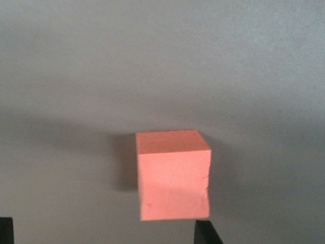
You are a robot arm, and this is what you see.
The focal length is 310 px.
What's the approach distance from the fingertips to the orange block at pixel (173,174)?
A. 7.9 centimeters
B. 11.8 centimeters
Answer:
A
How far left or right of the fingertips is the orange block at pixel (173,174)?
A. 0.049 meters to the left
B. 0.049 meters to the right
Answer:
B
